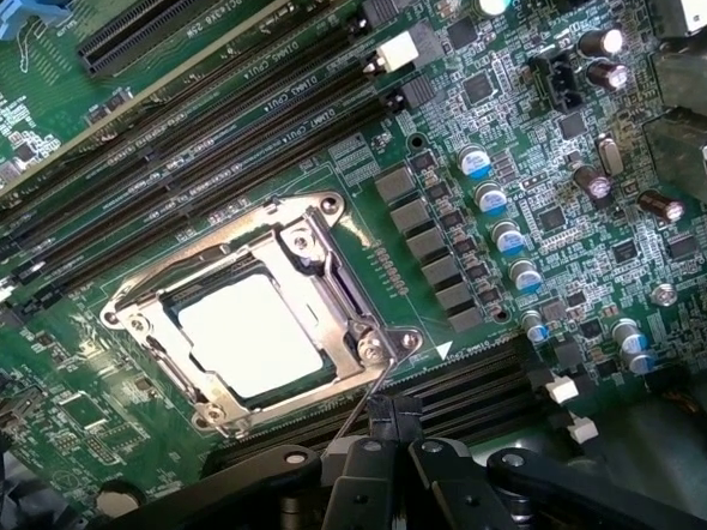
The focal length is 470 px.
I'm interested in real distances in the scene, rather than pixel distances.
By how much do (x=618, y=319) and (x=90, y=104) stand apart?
18.3 cm

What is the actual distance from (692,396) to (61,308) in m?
0.226

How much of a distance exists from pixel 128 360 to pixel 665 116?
199 mm

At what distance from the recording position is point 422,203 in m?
0.141

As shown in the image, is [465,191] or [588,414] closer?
[465,191]

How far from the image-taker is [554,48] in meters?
0.125

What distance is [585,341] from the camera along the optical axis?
0.164 m

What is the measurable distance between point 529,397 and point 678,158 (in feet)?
0.302

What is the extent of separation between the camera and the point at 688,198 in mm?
139

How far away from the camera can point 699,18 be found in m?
0.106

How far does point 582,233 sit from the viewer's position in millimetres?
147

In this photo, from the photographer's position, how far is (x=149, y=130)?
5.59 inches

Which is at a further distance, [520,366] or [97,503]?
[97,503]

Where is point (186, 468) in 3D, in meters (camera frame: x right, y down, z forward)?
(-0.075, 0.091, 0.209)

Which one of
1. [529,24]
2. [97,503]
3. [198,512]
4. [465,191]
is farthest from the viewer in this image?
[97,503]

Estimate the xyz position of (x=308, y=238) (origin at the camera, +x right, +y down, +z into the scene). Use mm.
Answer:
(-14, -8, 147)

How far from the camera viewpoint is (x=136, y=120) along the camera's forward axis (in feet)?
0.462

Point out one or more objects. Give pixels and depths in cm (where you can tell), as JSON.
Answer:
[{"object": "thin wire lever", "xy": [379, 379]}, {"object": "cpu", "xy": [252, 338], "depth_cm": 16.4}]
